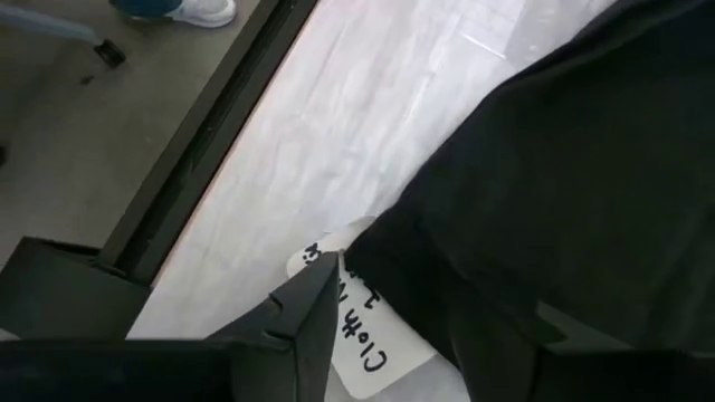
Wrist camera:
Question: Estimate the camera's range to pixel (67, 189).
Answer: Roughly 73.2 cm from the viewpoint.

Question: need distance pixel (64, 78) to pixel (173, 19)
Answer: The distance is about 26.8 cm.

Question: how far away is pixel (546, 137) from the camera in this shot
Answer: About 12.8 cm from the camera.

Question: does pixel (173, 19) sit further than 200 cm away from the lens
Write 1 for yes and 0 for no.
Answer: 0

